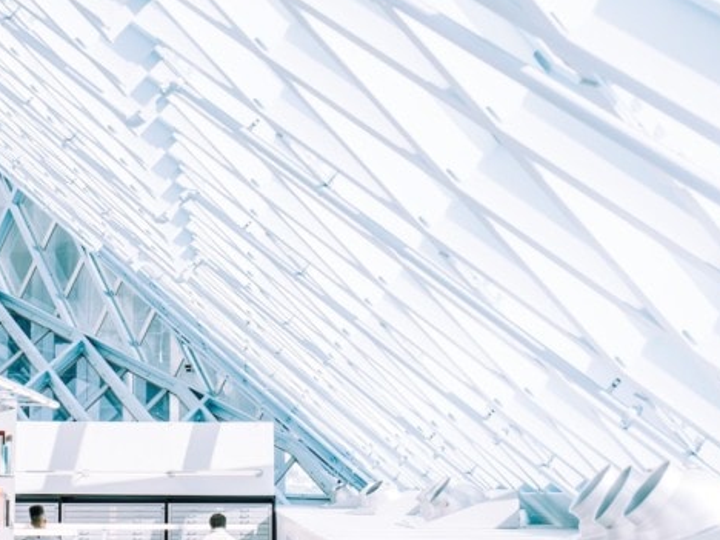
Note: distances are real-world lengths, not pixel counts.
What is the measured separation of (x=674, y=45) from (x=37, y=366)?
884 inches

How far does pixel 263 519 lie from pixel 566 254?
1138 centimetres

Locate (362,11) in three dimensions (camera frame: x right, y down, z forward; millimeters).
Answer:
(7, -784, 4806)

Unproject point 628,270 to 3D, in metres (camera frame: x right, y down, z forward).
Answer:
(0.83, 0.00, 5.10)

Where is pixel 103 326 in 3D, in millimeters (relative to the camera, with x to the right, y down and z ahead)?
(-4135, 928, 25463)

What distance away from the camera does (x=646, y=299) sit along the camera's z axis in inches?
203

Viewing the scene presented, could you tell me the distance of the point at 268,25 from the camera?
5.56 metres

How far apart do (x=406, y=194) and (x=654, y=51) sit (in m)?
2.66

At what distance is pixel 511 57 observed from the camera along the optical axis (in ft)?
12.8

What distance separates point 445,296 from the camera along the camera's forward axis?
758 cm

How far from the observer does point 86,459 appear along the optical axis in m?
16.4

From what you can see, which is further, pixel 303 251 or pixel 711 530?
pixel 303 251

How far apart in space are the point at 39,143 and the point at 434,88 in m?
10.5

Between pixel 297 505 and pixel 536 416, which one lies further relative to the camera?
pixel 297 505

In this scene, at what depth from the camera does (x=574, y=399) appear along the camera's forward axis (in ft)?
26.0

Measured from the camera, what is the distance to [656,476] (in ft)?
16.3

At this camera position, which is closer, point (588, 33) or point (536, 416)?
point (588, 33)

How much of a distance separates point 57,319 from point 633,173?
848 inches

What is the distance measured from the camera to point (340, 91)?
5.53 metres

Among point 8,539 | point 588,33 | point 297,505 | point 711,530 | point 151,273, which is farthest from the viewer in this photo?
point 297,505

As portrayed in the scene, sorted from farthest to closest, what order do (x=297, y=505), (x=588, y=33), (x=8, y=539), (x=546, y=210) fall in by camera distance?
(x=297, y=505)
(x=8, y=539)
(x=546, y=210)
(x=588, y=33)

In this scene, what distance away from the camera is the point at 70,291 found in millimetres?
25554

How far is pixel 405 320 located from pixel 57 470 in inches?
324
